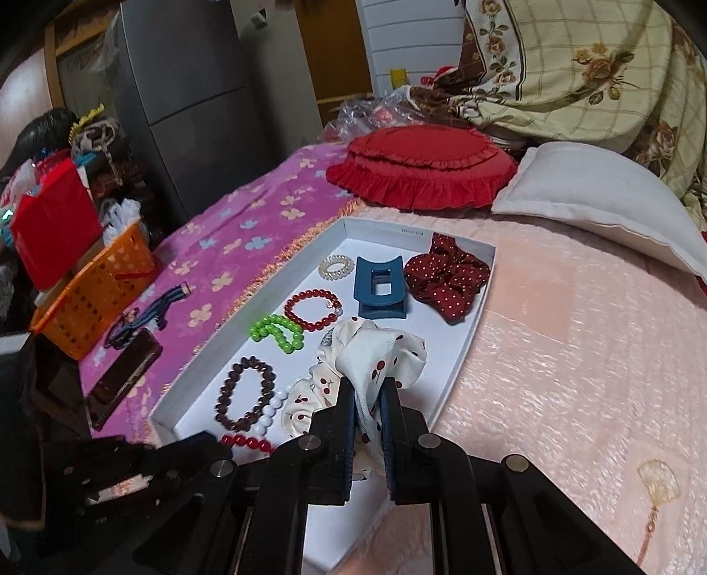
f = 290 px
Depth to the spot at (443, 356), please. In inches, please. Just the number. 9.1
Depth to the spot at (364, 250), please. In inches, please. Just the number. 14.6
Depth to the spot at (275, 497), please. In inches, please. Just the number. 2.1
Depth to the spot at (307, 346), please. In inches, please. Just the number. 10.4
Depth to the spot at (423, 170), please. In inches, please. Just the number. 15.9
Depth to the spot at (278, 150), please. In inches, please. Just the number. 64.0
